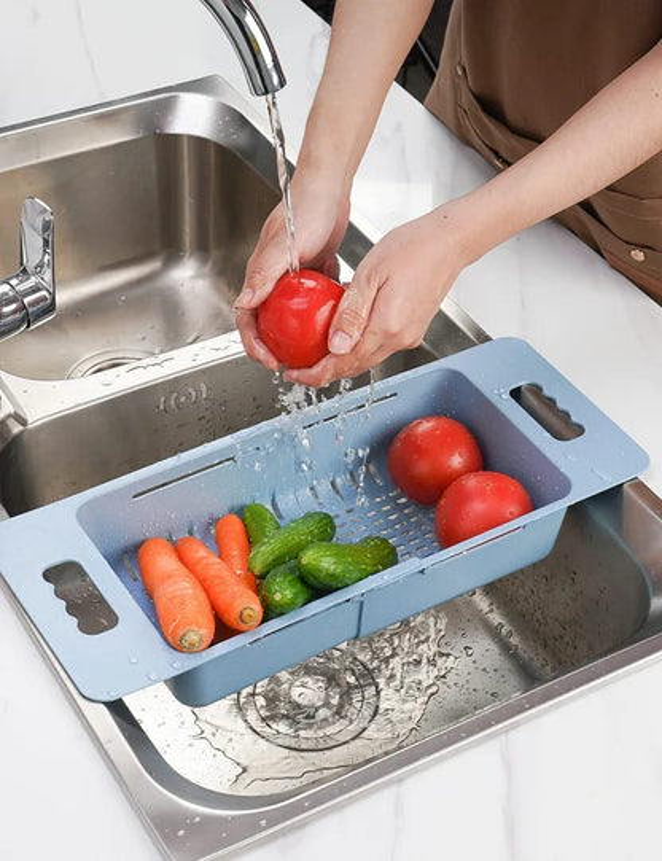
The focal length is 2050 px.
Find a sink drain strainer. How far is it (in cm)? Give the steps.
Pixel: (312, 704)
Edge pixels: (244, 718), (377, 689)
Apparent size = √((377 - 244)² + (718 - 689)²) = 136 px
Actual size ≈ 11.2 cm
Depth = focal length · actual size / apparent size = 2050 · 11.2 / 136 = 168.8 cm
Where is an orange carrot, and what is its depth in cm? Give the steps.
Pixel: (175, 597)
Edge pixels: (148, 538), (201, 650)
Apparent size = √((201 - 148)² + (650 - 538)²) = 124 px
Actual size ≈ 9.1 cm
Depth = focal length · actual size / apparent size = 2050 · 9.1 / 124 = 150.4 cm
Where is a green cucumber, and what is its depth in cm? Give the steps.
Pixel: (344, 562)
Edge pixels: (299, 570), (397, 551)
Apparent size = √((397 - 299)² + (570 - 551)²) = 100 px
Actual size ≈ 7.4 cm
Depth = focal length · actual size / apparent size = 2050 · 7.4 / 100 = 151.7 cm
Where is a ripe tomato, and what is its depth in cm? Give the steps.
Pixel: (299, 317)
Edge pixels: (285, 365), (312, 271)
Apparent size = √((312 - 285)² + (365 - 271)²) = 98 px
Actual size ≈ 7.6 cm
Depth = focal length · actual size / apparent size = 2050 · 7.6 / 98 = 159.0 cm
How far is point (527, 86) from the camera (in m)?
1.961
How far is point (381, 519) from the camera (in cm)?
169.6
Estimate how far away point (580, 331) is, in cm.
179.8
